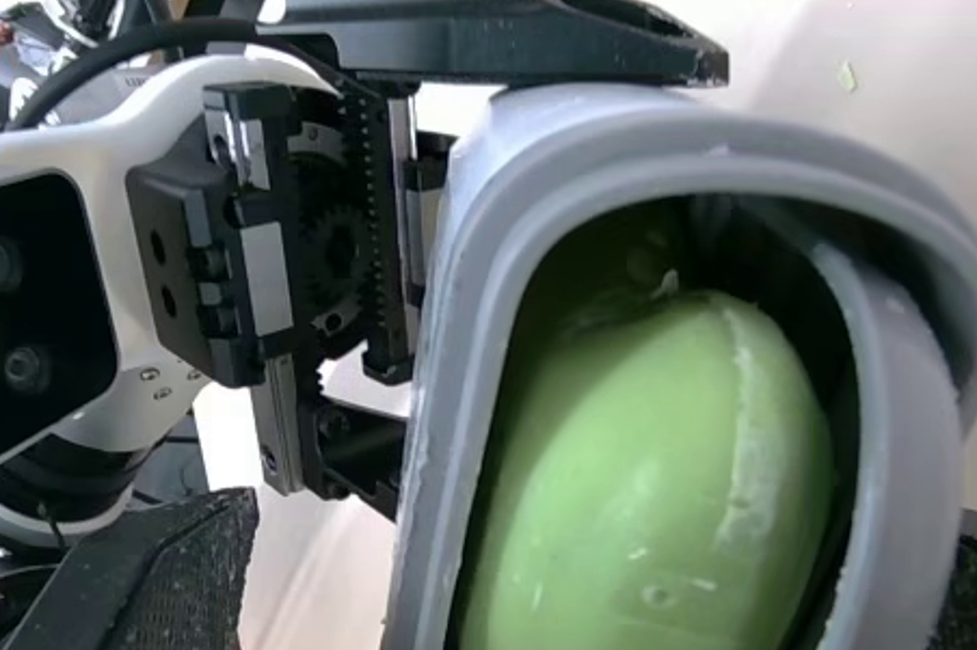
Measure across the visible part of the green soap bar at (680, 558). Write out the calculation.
True size ≈ 2.5 cm
Edges: (476, 514), (804, 585)
Size in pixels = √((804 − 476)² + (585 − 514)²) = 336 px
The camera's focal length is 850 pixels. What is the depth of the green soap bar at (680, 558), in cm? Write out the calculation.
Depth = focal length × true size / size in pixels = 850 × 2.5 / 336 = 6.3 cm
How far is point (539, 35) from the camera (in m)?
0.096
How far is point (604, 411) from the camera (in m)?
0.062
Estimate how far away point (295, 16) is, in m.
0.127
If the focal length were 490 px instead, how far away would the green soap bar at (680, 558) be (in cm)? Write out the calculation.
Depth = focal length × true size / size in pixels = 490 × 2.5 / 336 = 3.6 cm
